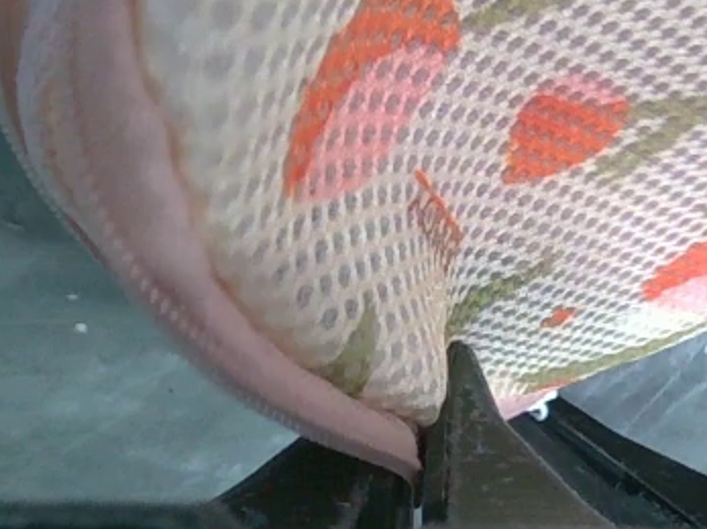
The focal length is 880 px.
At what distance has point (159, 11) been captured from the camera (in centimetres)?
6.9

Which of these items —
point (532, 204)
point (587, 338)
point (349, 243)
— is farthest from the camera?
point (587, 338)

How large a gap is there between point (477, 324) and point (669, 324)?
5.0cm

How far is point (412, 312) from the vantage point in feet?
0.366

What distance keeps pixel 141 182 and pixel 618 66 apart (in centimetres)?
6.8

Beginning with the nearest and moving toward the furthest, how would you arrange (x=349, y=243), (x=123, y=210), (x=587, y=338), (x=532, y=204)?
(x=123, y=210) < (x=349, y=243) < (x=532, y=204) < (x=587, y=338)

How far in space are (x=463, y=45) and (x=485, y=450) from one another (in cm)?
4.5

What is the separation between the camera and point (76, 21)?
68 mm

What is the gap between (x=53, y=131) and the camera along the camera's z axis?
7.5 centimetres

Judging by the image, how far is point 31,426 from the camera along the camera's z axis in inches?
6.46

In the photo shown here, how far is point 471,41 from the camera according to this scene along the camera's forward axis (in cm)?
10.0

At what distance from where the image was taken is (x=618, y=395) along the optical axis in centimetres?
27.4

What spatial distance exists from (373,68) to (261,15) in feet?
0.060

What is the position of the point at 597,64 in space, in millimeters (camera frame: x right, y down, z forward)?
(32, -26, 112)

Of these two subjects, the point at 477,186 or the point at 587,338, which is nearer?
the point at 477,186

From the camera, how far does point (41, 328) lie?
151 millimetres

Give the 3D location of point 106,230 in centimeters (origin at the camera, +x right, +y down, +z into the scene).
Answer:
(-2.1, -0.3, 8.0)

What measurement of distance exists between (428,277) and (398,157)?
21mm

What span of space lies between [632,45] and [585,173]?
0.85 inches

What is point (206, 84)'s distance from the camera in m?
0.075

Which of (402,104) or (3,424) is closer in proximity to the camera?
(402,104)

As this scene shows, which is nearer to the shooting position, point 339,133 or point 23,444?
point 339,133

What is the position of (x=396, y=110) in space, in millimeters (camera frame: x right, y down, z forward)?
(5, -17, 98)
